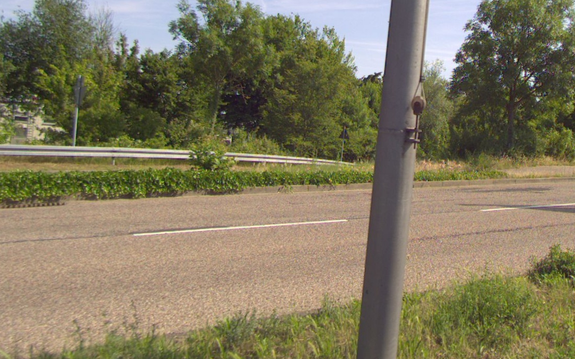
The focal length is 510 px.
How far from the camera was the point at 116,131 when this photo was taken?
21.0m

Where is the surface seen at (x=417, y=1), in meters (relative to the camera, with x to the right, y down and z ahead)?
(0.57, -0.75, 2.16)

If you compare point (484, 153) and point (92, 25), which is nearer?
point (484, 153)

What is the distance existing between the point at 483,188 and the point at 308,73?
19552 mm

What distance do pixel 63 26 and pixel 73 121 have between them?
1905 centimetres

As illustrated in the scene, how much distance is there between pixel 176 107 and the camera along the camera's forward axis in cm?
2772

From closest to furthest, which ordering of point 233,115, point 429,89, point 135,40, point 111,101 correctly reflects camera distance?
1. point 111,101
2. point 135,40
3. point 429,89
4. point 233,115

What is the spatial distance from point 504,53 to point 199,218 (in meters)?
15.9

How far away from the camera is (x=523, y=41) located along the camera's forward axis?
1868cm

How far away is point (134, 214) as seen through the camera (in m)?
8.12

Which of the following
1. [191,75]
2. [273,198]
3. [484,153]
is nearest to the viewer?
[273,198]

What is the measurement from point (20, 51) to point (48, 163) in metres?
23.5

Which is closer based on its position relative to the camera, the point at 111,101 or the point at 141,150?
the point at 141,150

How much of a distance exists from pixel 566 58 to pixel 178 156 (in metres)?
15.8

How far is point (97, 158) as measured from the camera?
18.6 meters

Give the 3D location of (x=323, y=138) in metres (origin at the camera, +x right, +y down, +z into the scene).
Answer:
(2.39, -2.60, 33.54)

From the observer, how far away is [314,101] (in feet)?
105

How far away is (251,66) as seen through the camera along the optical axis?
23.0 m

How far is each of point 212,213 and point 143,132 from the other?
47.3ft

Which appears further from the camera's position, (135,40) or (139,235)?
(135,40)

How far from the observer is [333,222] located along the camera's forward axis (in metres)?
7.48

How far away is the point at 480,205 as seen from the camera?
31.4 ft

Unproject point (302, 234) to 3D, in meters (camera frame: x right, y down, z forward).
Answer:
(0.21, 0.69, 6.74)
